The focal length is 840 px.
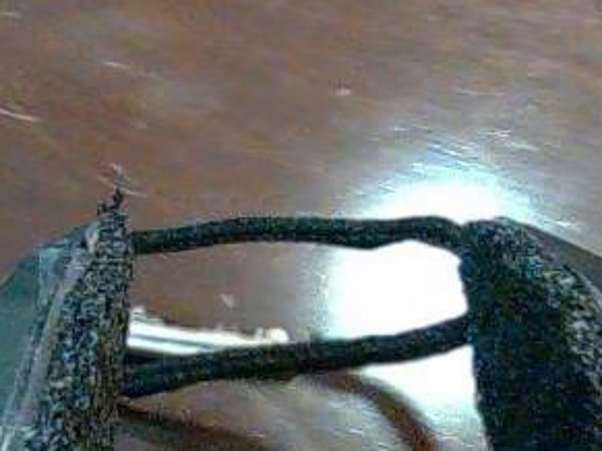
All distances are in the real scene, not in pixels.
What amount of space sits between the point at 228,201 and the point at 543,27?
0.274ft

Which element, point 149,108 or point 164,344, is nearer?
point 164,344

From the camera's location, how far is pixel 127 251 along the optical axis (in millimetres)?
106

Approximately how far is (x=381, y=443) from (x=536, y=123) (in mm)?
76

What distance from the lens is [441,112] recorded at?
7.06 inches

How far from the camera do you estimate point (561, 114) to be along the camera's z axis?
178 mm

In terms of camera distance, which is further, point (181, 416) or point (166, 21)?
point (166, 21)

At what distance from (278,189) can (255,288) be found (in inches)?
0.93

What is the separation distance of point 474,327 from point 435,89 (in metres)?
0.082

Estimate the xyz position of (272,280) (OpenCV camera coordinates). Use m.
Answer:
(-0.006, 0.010, 0.157)

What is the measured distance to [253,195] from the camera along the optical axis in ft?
0.553

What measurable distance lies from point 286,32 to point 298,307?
7.1 centimetres

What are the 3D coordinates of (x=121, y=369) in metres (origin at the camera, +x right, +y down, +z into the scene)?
(-0.022, 0.017, 0.103)

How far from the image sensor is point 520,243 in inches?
3.97

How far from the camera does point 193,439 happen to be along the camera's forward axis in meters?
0.142

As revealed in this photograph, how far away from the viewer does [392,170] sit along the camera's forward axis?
0.171 meters

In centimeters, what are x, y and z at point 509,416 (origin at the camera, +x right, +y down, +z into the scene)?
(2.4, 2.2, 10.0)

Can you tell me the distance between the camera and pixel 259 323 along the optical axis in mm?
152

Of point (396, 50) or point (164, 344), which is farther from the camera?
point (396, 50)

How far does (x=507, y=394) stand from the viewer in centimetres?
10.0
